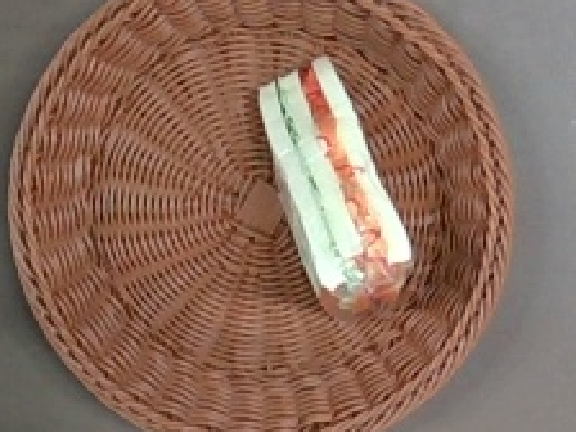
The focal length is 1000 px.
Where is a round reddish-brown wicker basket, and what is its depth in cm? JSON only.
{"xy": [163, 281], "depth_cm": 62.0}
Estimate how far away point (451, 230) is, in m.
0.605
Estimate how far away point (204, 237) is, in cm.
61.4
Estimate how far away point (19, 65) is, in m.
0.607
